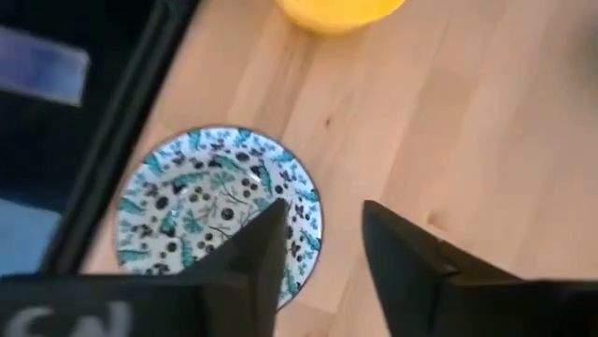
From the tips of the fingers, how far is it to the round glossy green-patterned bowl at [220, 220]? Tell me briefly. Answer "NOT_FOUND" if you can't see it.
approx 12.0 cm

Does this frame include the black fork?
No.

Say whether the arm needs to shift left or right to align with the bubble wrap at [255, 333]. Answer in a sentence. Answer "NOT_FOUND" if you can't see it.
NOT_FOUND

